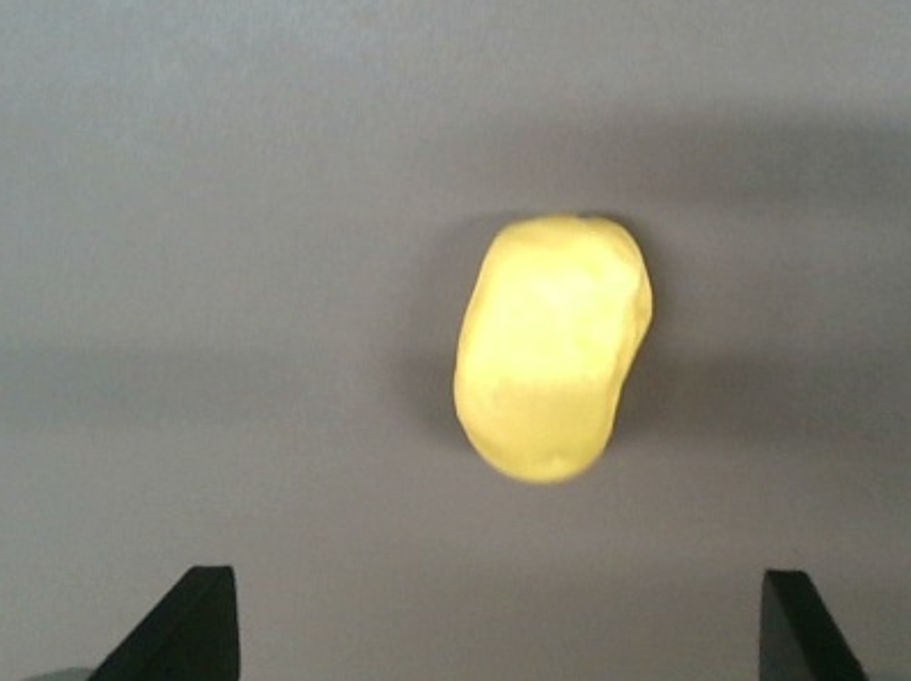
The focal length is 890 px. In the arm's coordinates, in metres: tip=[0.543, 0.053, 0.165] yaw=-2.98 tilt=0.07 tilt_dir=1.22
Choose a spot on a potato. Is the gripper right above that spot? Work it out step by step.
Potato: at (551, 345)
Going straight down, the gripper lands at: (536, 430)
Gap right in the picture ≈ 0.006 m
Gap up in the picture ≈ 0.028 m
Picture right, in the arm's axes = (cos(yaw), sin(yaw)) = (cos(-2.98), sin(-2.98)) = (-0.987, -0.161)
Picture up, in the arm's axes = (-sin(yaw), cos(yaw)) = (0.161, -0.987)
Move = gap right × picture right + gap up × picture up = 0.006 × (-0.987, -0.161) + 0.028 × (0.161, -0.987) = (-0.001, -0.029) m
Target = tip + move = (0.543, 0.053) + (-0.001, -0.029) = (0.542, 0.024) m
Distance to move = √((-0.001)² + (-0.029)²) = 0.029 m
Lined up (within 0.02 m)? 0.029 ≥ 0.02, so no
